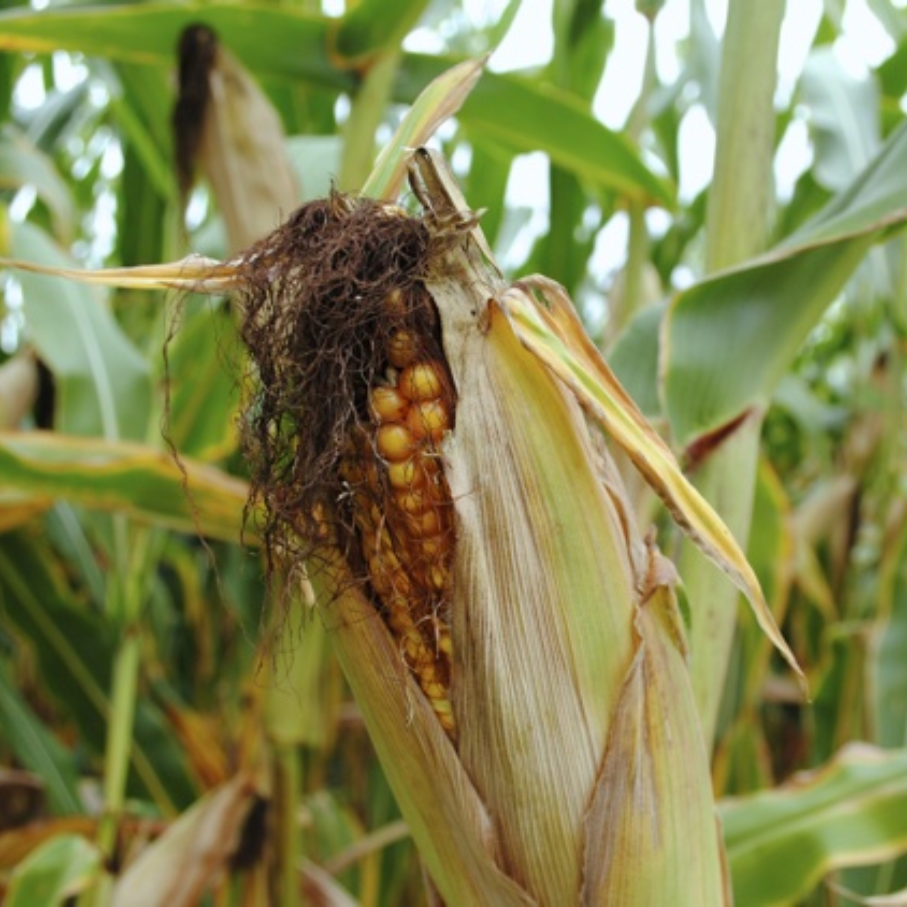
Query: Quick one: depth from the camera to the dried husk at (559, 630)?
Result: Roughly 42.2 centimeters
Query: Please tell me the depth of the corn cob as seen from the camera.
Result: Roughly 42.3 centimeters
